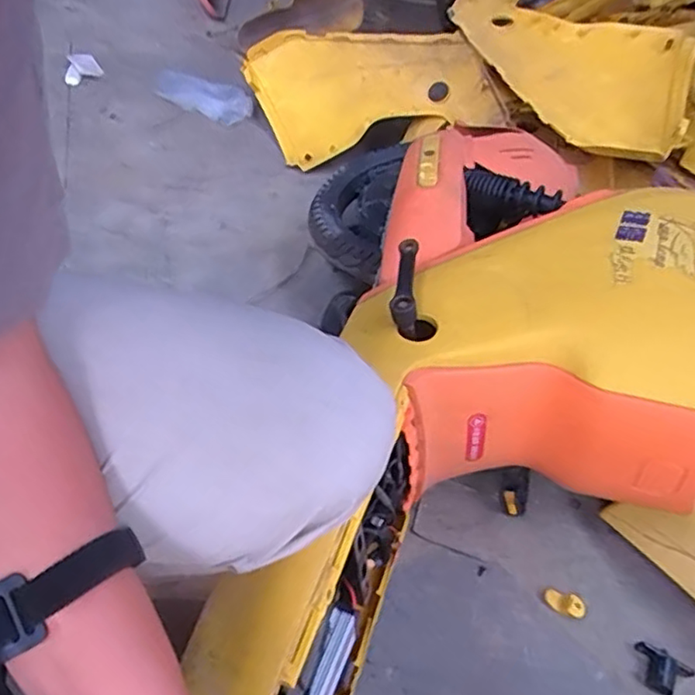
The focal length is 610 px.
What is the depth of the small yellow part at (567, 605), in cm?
75.8
